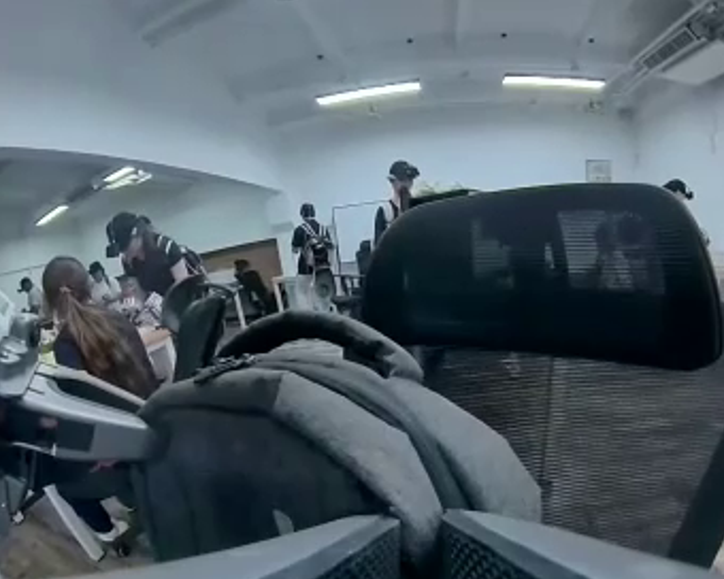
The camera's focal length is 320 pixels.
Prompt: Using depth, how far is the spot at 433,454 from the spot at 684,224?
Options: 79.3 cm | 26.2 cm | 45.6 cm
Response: 26.2 cm

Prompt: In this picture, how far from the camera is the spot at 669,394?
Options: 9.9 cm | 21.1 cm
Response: 21.1 cm

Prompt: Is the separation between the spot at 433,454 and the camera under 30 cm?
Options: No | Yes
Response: Yes

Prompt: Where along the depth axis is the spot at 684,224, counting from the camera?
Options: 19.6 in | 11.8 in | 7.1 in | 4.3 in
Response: 7.1 in

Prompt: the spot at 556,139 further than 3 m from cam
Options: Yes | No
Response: Yes

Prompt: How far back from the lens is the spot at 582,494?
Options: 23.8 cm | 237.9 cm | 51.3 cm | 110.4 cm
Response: 23.8 cm

